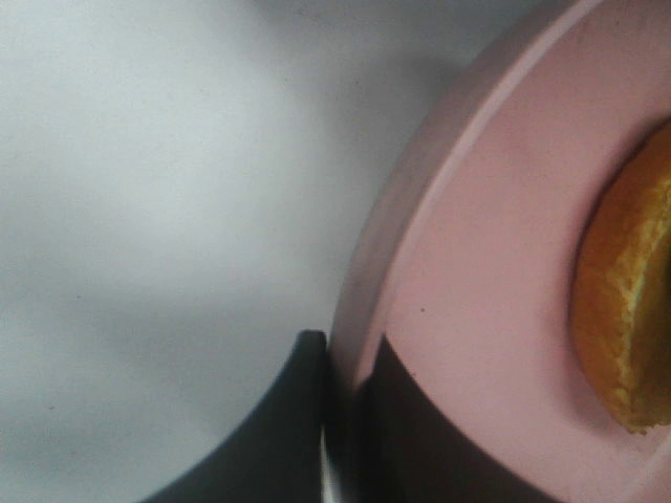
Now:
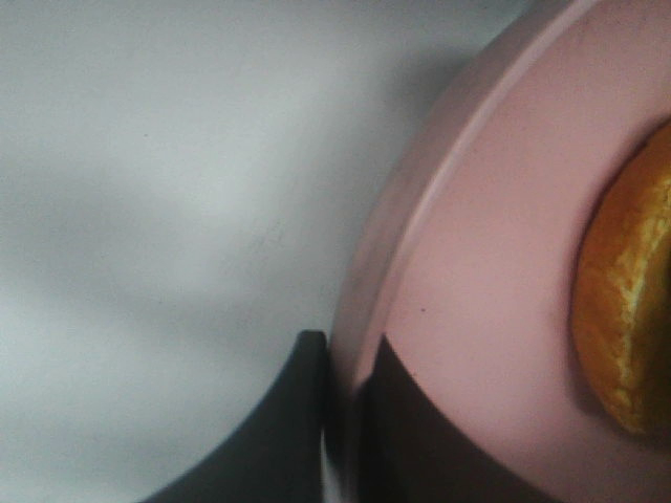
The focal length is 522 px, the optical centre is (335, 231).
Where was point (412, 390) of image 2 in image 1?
on the gripper
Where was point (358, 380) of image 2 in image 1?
on the gripper
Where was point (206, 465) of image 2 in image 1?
on the gripper
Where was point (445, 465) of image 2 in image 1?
on the gripper
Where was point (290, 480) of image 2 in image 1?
on the gripper
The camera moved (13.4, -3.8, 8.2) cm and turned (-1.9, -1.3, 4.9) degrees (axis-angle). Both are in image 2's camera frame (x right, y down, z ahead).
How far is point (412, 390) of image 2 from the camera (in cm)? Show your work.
In image 1: it moves with the camera, so can't triangulate
Depth by eye ≈ 9.0 cm
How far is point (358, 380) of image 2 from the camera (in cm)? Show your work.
In image 1: it moves with the camera, so can't triangulate
Depth by eye ≈ 9.4 cm
